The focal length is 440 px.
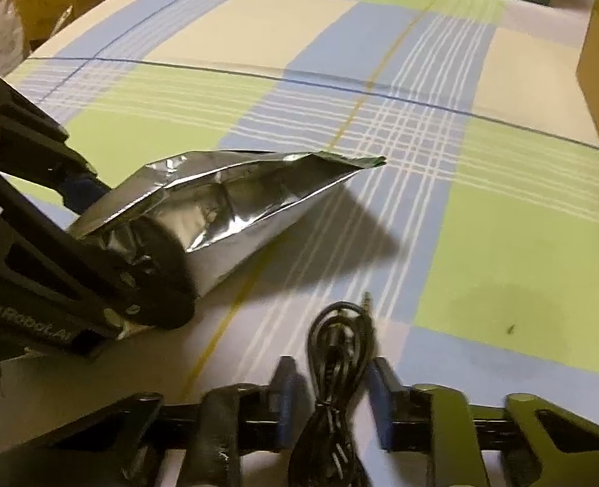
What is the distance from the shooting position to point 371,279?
19.8 cm

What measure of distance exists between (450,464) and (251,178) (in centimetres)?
13.3

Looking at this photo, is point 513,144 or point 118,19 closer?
point 513,144

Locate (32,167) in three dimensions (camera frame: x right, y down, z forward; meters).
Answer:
(-0.118, -0.034, 0.169)

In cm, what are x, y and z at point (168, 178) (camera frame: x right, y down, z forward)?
(-5.0, -2.5, 16.3)

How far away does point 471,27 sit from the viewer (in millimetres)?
370

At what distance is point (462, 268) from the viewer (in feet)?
0.65

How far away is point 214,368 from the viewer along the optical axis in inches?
6.89

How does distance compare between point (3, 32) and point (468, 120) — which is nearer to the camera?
point (468, 120)

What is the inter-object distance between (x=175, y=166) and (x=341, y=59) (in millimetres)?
220

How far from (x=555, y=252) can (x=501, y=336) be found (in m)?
0.06

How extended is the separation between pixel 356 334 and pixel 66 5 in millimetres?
1229

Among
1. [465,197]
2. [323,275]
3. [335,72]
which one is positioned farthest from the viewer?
[335,72]

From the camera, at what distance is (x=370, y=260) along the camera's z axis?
8.10 inches

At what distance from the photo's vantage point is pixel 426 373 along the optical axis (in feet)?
0.55

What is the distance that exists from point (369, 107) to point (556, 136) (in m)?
0.13

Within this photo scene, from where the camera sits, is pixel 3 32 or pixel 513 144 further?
pixel 3 32

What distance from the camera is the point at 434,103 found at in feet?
0.94

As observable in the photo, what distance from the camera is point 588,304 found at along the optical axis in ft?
0.58

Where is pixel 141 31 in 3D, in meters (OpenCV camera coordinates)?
(-0.172, -0.227, 0.416)

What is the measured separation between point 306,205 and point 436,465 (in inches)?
5.05

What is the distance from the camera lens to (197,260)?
0.17m

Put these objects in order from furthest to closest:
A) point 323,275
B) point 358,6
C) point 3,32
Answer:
1. point 3,32
2. point 358,6
3. point 323,275
